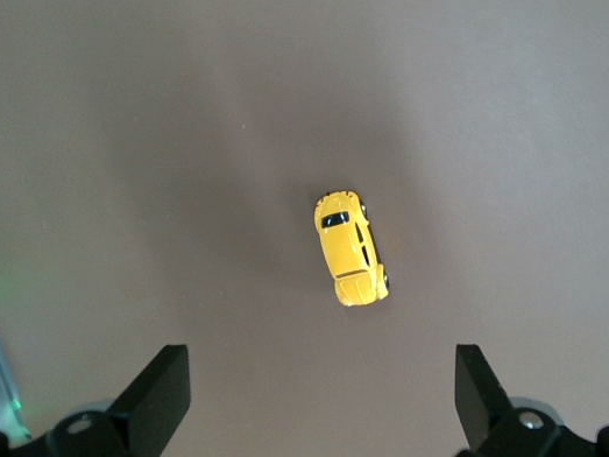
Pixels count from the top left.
Q: lateral offset of the car seen at column 351, row 250 from the end effector's fingertips. Reply in plain English. Answer: Estimate: 0.4 in to the right.
Is the car seen at column 351, row 250 beyond where the jaws end up after a 5 in advance along their pointing direction? True or false? Answer: true
